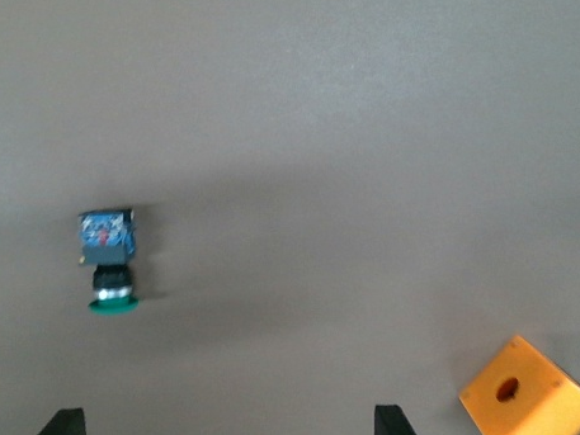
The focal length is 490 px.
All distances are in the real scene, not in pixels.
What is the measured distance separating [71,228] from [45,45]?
13.9cm

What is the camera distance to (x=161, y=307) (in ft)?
1.295

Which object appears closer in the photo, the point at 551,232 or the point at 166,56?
the point at 166,56

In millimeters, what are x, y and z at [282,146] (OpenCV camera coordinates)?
(-6, -53, 372)

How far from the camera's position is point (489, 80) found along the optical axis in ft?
1.198

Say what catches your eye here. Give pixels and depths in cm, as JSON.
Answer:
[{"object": "button", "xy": [109, 263], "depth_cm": 36.6}]

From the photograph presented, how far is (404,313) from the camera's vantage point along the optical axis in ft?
1.306

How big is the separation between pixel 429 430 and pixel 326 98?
0.290 m

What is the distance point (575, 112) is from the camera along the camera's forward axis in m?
0.370

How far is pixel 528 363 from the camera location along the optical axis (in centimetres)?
36.8

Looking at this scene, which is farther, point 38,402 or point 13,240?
point 38,402

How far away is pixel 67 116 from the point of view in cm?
36.4

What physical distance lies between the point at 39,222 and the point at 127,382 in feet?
0.499

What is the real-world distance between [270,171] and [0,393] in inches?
11.98

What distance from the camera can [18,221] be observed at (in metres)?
0.379

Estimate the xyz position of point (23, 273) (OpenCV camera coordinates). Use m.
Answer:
(-0.218, 0.046, 0.387)

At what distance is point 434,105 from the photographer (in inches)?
14.48

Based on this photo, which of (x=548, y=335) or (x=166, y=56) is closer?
(x=166, y=56)
